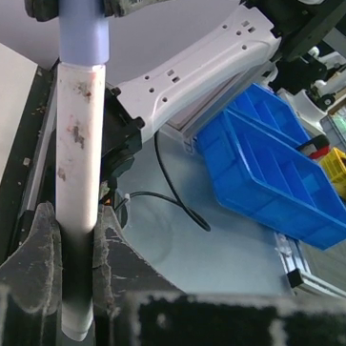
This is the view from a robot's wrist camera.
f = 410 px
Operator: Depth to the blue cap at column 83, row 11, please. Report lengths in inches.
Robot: Roughly 3.6 inches.
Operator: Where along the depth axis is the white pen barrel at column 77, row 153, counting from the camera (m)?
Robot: Looks like 0.103 metres.
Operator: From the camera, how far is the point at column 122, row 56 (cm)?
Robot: About 77.1 centimetres from the camera.
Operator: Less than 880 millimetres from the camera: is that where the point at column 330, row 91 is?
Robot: no
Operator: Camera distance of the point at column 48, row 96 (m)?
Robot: It's about 0.648 metres away.
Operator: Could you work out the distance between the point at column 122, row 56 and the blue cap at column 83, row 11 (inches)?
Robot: I'd say 27.9 inches.
